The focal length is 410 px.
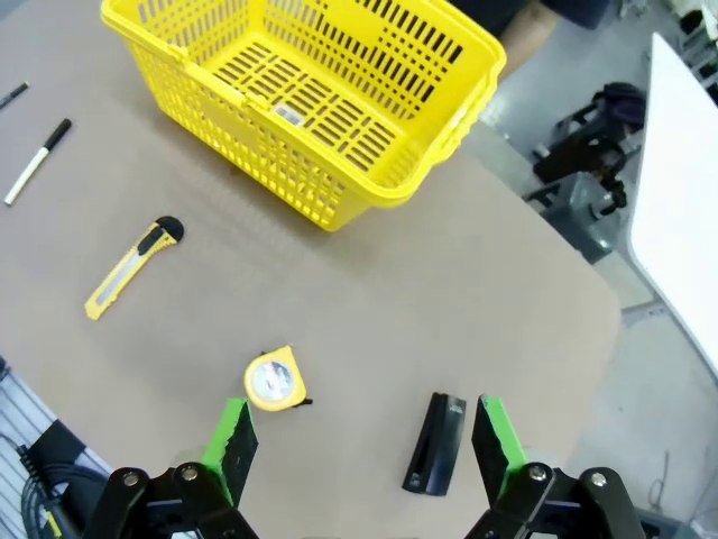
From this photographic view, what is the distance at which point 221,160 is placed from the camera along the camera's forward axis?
45.6 cm

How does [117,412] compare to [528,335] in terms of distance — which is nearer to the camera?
[117,412]

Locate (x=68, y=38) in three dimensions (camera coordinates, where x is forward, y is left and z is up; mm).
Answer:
(433, 452, 374)

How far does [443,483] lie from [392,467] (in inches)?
2.42

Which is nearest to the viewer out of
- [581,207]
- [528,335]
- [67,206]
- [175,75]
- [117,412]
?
[175,75]

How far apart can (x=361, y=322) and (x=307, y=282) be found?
0.075m

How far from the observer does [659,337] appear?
186.0cm

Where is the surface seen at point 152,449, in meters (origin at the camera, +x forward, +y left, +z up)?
(0.364, 0.218, -0.178)

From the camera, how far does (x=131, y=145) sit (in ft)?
1.409

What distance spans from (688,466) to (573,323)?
2.355 meters

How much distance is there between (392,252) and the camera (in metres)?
0.487

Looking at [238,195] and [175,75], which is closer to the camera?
[175,75]

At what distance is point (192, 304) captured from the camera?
1.348 feet

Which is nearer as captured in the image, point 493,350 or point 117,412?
point 117,412

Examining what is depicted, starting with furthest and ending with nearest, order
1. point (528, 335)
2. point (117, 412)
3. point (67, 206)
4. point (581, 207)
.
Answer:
point (581, 207)
point (528, 335)
point (67, 206)
point (117, 412)

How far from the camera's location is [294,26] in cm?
46.6

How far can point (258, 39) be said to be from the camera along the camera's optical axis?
0.499 meters

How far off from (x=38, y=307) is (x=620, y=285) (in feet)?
7.375

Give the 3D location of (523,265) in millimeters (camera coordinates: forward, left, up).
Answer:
(537, -228, 20)

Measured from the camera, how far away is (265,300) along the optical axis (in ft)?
1.422

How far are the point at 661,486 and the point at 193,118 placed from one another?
2.639 m

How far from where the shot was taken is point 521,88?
6.573 feet

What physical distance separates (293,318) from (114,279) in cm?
20.5
